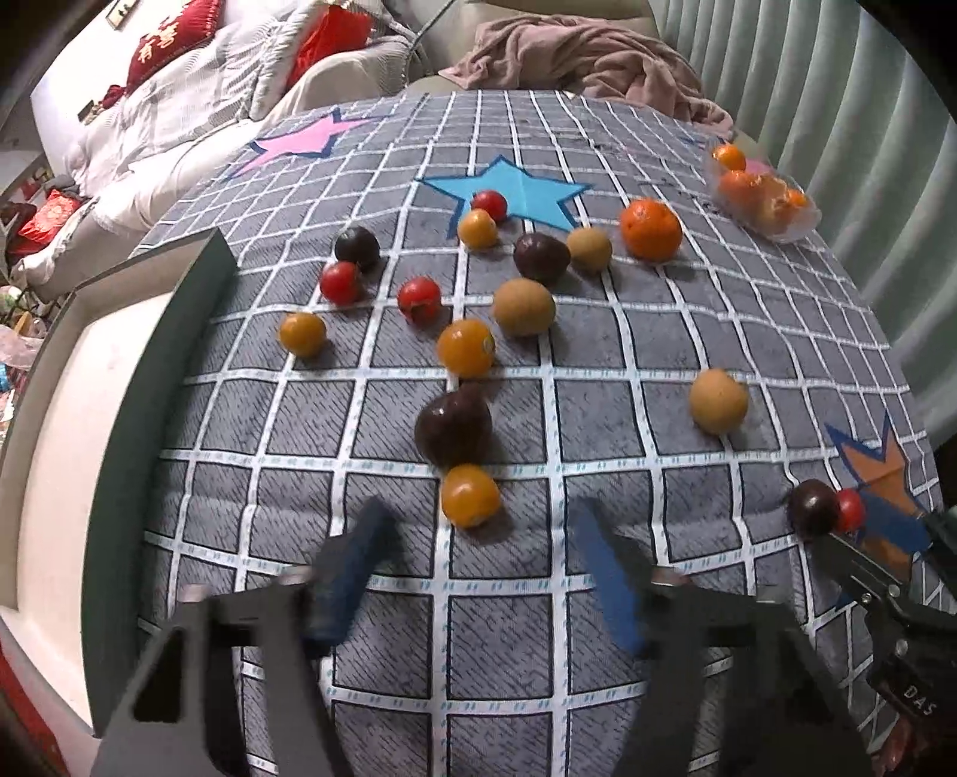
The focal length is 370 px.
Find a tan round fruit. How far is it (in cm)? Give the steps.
Location: (523, 306)
Edges: (491, 307), (555, 307)
Apparent size = 555 − 491 = 64 px
Real size ≈ 2.7 cm
Depth = focal length × real size ÷ apparent size = 370 × 2.7 ÷ 64 = 15.6 cm
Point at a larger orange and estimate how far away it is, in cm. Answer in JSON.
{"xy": [652, 233], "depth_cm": 17.6}
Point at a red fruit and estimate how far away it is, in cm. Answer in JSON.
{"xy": [420, 295], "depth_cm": 15.6}
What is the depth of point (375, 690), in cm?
9.2
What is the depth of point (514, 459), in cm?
13.4
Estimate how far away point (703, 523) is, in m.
0.12
